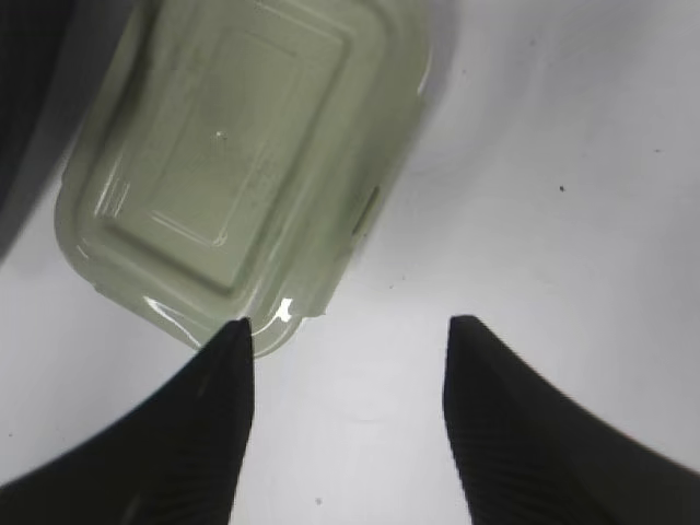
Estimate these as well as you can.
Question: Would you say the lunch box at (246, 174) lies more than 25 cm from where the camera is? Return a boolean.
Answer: false

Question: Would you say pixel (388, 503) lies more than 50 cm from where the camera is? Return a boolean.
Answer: false

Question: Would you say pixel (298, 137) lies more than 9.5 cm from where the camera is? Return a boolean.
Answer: true

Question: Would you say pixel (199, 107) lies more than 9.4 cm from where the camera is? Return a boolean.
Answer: true

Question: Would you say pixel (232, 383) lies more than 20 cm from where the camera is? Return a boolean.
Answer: false

